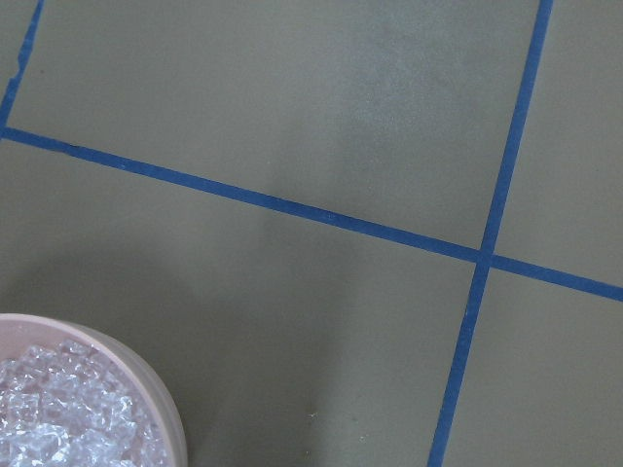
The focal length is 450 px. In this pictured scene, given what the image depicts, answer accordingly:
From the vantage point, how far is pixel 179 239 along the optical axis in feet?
1.15

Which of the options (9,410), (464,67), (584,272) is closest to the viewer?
(9,410)

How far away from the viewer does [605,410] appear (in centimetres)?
32.2

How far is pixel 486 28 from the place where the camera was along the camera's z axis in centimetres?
35.9

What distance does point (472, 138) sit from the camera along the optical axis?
0.35 meters

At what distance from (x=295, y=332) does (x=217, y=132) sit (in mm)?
169

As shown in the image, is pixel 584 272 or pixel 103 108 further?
pixel 103 108

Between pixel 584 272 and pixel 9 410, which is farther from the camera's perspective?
pixel 584 272

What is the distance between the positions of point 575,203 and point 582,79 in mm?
99

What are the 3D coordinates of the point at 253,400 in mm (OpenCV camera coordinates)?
(-44, 125, 335)

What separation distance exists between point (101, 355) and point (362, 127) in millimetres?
252

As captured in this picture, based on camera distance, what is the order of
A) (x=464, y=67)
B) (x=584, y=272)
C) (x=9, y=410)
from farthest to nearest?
(x=464, y=67) > (x=584, y=272) > (x=9, y=410)

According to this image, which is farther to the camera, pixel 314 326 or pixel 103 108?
pixel 103 108

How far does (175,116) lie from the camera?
1.190 feet

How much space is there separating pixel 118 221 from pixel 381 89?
23.3 centimetres

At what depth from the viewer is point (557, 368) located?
1.073ft

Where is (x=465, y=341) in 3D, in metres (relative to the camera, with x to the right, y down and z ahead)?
(0.113, 0.081, 0.332)

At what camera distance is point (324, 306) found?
0.34 meters

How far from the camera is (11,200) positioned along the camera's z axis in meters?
0.36

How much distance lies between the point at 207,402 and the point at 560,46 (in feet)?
1.27

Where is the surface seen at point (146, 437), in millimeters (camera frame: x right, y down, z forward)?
(-108, 134, 293)

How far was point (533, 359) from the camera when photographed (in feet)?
1.08

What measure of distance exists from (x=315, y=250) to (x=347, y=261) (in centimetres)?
2.5
